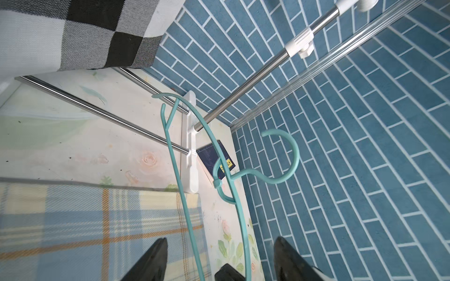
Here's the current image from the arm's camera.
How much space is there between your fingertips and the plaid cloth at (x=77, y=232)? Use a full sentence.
Right now, the plaid cloth at (x=77, y=232) is 270 millimeters from the gripper tips.
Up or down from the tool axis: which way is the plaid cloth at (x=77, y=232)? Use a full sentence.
In the end effector's frame, pointing straight at the plaid cloth at (x=77, y=232) requires the gripper to move down.
